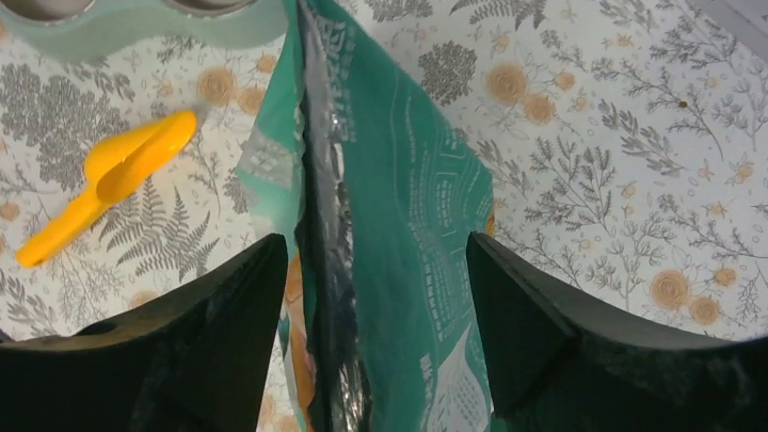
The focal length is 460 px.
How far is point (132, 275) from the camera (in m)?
0.466
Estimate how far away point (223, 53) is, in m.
0.461
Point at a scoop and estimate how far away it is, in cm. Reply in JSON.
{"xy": [130, 154], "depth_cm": 40.6}
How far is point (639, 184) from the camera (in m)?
0.457
